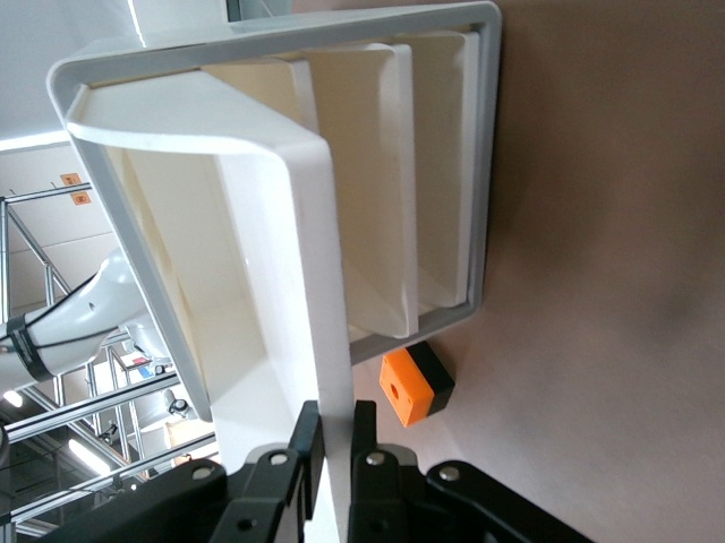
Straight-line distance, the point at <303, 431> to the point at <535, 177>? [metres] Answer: around 0.282 m
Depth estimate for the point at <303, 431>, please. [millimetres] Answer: around 138 mm
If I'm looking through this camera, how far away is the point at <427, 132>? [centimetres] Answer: around 36.6 cm
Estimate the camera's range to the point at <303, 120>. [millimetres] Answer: around 290 mm
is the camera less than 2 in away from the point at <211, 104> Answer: no
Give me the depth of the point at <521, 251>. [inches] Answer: around 14.8 in
